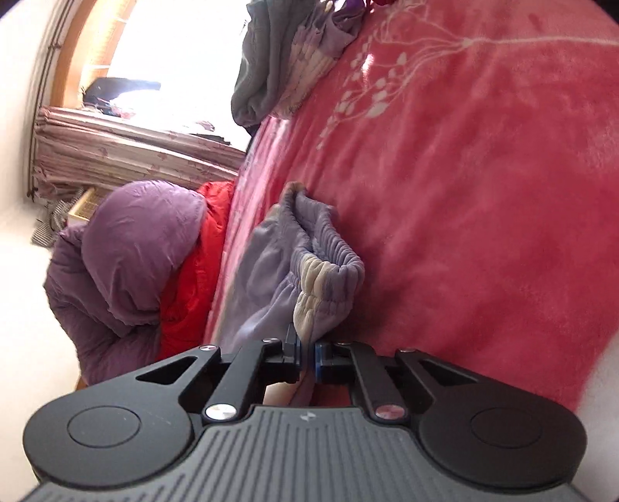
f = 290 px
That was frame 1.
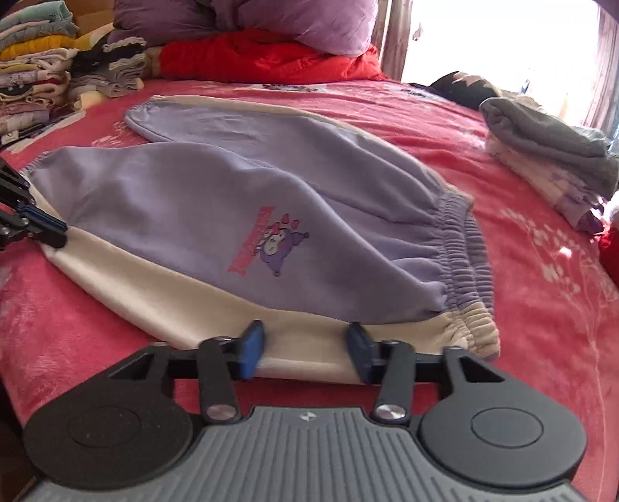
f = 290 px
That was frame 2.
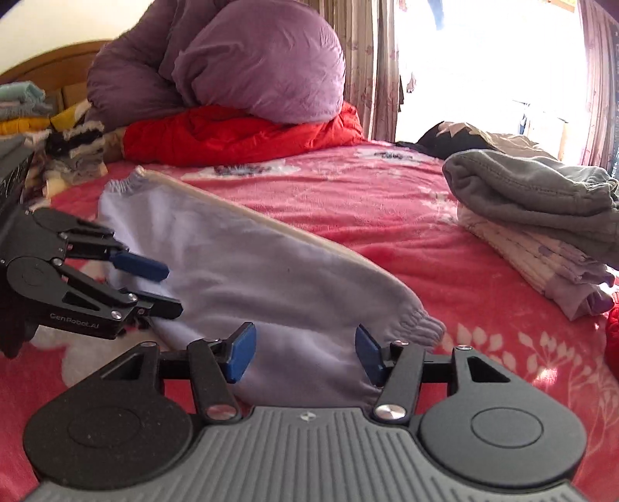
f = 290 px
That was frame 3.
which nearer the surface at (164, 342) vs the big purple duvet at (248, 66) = The surface at (164, 342).
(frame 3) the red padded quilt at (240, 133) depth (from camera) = 59.8 centimeters.
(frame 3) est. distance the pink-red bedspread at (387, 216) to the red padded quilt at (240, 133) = 42.1 centimeters.
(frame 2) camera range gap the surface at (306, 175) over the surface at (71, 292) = 9.7 centimeters.
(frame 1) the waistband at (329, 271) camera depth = 12.2 centimeters.
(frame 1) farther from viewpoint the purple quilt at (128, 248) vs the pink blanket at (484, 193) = The purple quilt.
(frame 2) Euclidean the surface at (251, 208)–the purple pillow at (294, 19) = 58.2 centimeters.
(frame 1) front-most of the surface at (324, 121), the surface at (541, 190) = The surface at (541, 190).
